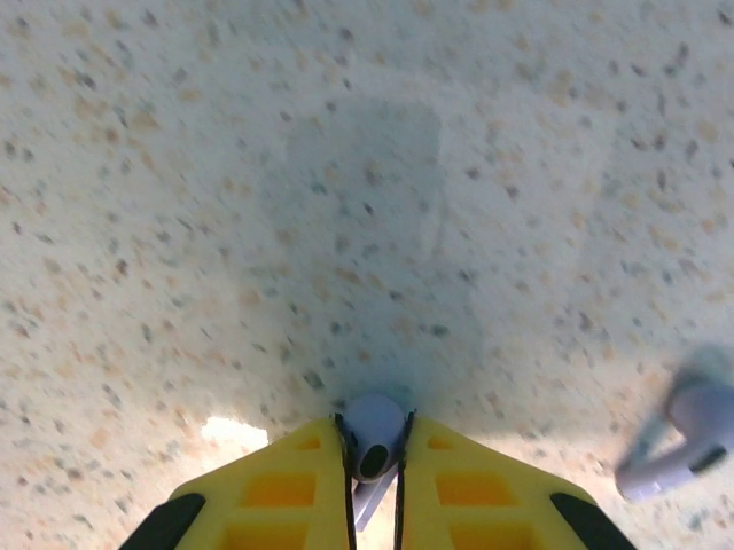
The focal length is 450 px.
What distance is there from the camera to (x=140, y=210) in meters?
0.09

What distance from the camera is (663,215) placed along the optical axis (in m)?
0.09

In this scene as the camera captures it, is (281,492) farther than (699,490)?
No

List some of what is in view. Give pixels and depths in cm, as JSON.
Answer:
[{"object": "lilac earbud", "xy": [374, 430], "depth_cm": 8.8}]

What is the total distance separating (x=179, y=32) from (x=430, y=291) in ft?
0.22

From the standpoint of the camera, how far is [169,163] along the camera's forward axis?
0.08 metres

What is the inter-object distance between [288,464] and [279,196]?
48 millimetres

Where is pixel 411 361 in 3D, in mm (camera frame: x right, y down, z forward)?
(9, 17, 95)

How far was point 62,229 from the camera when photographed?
86 millimetres

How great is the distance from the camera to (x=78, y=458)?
0.10 metres

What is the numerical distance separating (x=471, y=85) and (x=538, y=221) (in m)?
0.03

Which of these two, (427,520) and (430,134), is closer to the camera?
(427,520)

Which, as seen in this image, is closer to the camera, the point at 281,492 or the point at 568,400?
the point at 281,492

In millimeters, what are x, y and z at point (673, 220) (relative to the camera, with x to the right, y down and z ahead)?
(61, -12, 89)

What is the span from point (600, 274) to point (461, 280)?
1.12 inches

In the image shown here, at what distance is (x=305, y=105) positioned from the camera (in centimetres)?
8.2

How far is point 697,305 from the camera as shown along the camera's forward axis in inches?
3.66

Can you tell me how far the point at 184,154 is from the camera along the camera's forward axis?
8.3 cm
